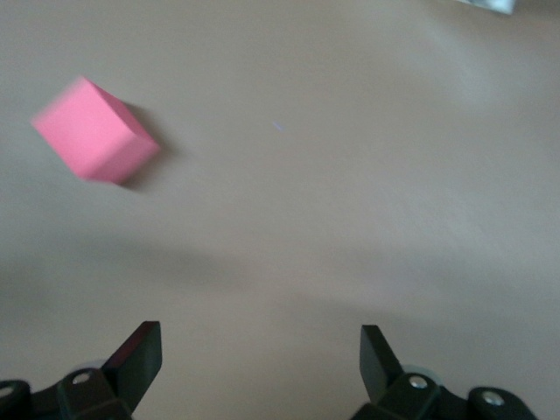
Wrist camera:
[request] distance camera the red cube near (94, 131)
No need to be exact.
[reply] Approx. 28 cm.
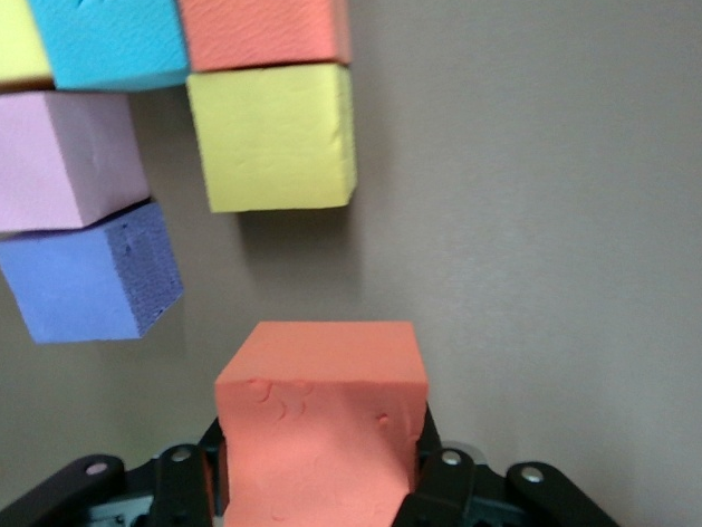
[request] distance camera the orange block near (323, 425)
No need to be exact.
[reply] Approx. 12 cm.
